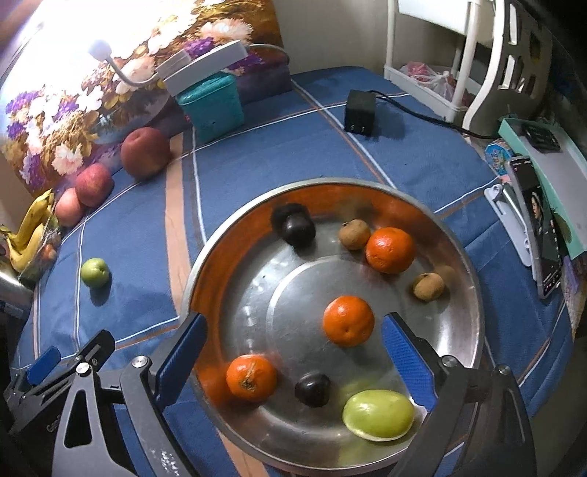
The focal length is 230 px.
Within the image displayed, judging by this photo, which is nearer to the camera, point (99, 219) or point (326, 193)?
point (326, 193)

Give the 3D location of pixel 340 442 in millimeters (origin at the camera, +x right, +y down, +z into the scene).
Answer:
(35, 138, 118)

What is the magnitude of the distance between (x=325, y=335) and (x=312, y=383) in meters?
0.040

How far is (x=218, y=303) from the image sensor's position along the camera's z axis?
0.171 metres

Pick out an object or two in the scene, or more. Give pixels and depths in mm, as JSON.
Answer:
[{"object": "tray", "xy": [293, 333], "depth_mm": 167}, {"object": "small dark plum", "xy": [312, 388], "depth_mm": 132}, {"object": "stemmed orange", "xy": [251, 378], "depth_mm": 128}]

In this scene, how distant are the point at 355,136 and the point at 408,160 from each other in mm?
73

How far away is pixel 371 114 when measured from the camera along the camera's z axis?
0.715 feet

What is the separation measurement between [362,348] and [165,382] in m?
0.139

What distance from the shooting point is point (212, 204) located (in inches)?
8.87

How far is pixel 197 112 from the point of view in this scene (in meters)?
0.233

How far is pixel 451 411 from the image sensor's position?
0.041 m

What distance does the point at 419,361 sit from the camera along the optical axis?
0.225ft

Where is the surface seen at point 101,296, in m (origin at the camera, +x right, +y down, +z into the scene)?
(-0.236, 0.054, 0.199)

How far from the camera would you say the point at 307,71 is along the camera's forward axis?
356 mm

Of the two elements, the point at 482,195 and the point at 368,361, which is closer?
the point at 368,361

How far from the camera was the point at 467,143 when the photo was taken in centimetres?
23.3

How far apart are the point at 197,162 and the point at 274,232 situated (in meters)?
0.162

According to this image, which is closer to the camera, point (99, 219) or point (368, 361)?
point (368, 361)
